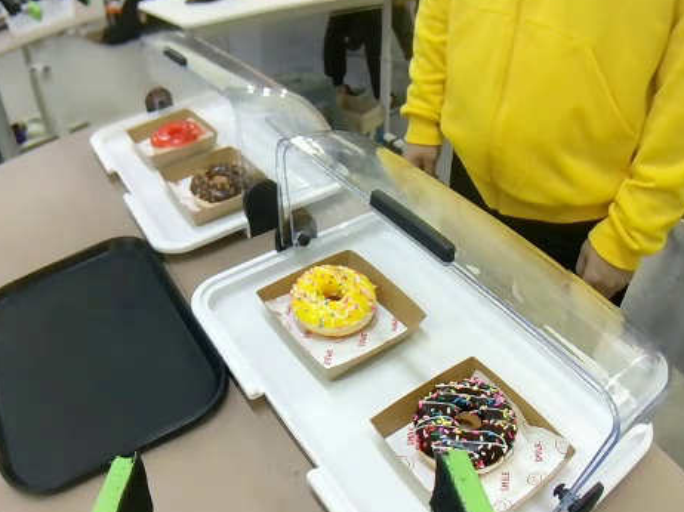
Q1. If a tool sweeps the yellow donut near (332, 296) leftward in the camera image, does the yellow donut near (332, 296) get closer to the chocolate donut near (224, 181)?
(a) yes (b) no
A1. (a)

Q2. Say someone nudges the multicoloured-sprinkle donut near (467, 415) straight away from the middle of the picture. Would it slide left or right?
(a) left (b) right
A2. (b)

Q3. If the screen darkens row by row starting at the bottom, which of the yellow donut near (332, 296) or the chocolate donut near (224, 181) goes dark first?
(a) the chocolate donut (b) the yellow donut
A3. (b)

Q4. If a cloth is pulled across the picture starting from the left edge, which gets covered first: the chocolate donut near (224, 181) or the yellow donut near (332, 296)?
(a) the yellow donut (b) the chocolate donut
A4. (b)

